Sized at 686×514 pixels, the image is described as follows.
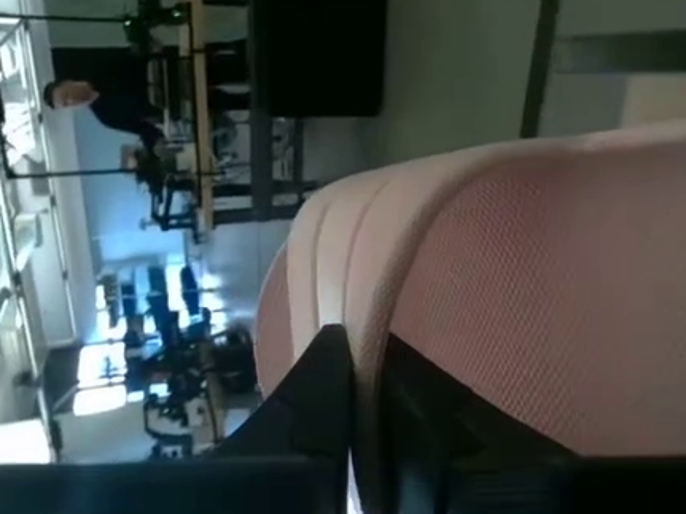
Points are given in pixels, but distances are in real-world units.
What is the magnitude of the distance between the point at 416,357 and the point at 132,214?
15.302 ft

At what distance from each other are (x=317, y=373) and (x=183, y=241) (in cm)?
462.2

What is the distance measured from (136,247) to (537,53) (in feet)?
12.469

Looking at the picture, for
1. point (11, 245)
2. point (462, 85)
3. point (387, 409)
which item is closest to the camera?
point (387, 409)

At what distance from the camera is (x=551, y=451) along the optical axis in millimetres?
59

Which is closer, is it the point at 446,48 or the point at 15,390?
the point at 446,48

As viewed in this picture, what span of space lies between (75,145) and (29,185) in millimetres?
601

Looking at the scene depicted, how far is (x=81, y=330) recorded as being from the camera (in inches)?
183.79

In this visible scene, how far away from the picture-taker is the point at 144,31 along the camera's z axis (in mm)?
3202

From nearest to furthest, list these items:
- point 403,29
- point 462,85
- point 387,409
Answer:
point 387,409 < point 462,85 < point 403,29

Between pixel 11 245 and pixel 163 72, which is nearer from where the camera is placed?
pixel 163 72

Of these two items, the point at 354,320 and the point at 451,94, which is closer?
the point at 354,320

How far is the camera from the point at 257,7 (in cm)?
249.4

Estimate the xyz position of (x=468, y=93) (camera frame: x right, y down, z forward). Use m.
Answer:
(0.454, -0.595, 1.908)

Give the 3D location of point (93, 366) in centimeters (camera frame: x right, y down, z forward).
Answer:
(-220.4, 96.8, 444.4)

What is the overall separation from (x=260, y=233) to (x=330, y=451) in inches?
160.83

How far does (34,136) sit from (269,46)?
2.712m

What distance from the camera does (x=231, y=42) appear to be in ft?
10.149

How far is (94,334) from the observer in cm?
451.9

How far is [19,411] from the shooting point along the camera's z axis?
176.45 inches

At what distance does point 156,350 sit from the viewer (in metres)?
4.179

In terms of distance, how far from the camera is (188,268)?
4.536 meters

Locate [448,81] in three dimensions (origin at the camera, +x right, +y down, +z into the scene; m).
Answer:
(0.407, -0.682, 2.046)
